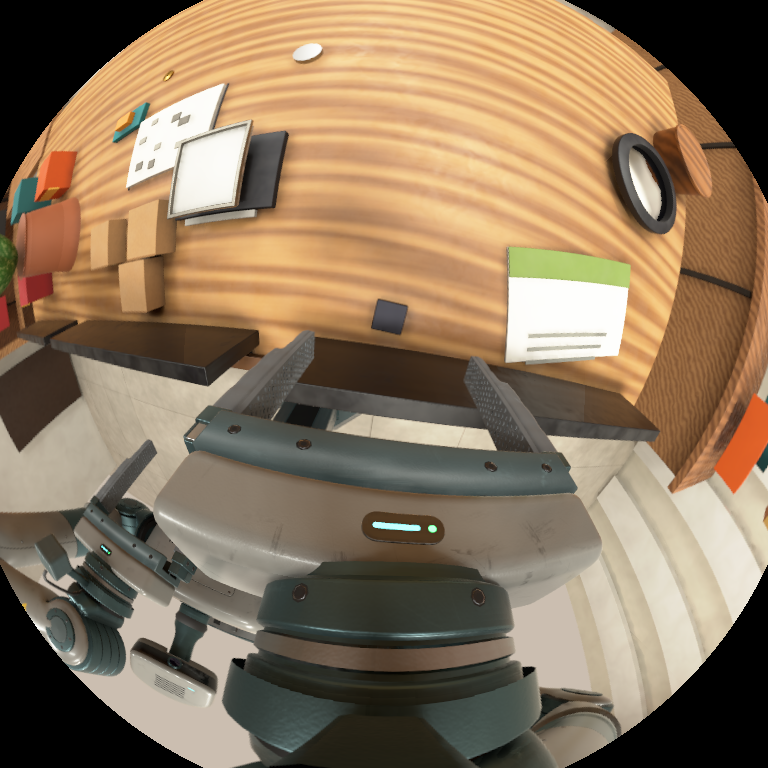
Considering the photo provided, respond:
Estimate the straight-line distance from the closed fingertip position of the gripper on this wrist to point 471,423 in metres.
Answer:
0.149

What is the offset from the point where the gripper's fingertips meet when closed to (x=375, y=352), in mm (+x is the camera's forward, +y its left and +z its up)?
(182, 20, 25)

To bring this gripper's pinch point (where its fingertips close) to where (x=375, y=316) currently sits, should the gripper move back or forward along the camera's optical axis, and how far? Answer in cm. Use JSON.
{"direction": "forward", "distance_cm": 17.9}

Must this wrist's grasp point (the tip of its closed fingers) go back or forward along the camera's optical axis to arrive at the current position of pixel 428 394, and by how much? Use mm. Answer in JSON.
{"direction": "forward", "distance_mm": 90}

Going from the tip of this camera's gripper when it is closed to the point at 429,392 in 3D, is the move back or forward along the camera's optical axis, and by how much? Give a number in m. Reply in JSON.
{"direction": "forward", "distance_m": 0.095}

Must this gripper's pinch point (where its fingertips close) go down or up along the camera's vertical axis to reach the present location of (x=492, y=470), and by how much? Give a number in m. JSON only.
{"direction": "down", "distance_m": 0.050}

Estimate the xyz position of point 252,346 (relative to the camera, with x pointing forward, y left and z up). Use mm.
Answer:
(399, 227, 65)

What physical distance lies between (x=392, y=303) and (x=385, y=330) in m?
0.045

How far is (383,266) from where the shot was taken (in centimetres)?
36.0

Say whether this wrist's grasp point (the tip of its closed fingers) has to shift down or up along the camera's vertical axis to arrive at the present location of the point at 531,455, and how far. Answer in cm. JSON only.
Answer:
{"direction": "down", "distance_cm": 4.9}

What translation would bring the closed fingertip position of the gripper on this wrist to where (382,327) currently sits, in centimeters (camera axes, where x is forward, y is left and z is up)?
(18.7, 0.9, 6.6)

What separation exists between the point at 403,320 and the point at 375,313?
0.146ft

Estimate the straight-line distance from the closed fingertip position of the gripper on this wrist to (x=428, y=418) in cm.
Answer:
11.5

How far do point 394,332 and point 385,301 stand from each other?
0.169 ft

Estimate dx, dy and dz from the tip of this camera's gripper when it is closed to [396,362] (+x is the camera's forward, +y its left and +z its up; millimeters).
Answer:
(160, -11, 8)

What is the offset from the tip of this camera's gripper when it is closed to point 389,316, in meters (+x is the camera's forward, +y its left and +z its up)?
(0.178, -0.002, 0.081)

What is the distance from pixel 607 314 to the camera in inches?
13.95

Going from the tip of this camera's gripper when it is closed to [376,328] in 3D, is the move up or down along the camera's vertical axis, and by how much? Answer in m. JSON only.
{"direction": "up", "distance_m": 0.064}

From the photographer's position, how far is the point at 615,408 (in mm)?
357

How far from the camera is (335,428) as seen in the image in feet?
4.235
